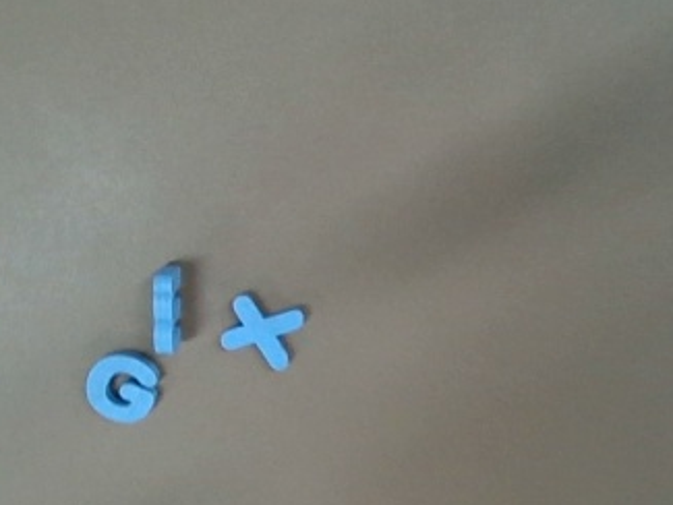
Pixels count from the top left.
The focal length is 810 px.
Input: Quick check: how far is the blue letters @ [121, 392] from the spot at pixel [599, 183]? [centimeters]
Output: 23.4 cm
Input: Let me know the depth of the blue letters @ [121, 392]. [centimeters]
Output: 36.2 cm
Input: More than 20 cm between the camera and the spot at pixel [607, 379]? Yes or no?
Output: yes
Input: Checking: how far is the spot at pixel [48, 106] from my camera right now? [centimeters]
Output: 34.6 cm
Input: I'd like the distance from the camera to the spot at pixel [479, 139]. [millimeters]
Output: 351 mm
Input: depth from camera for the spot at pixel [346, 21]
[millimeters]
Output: 342 mm
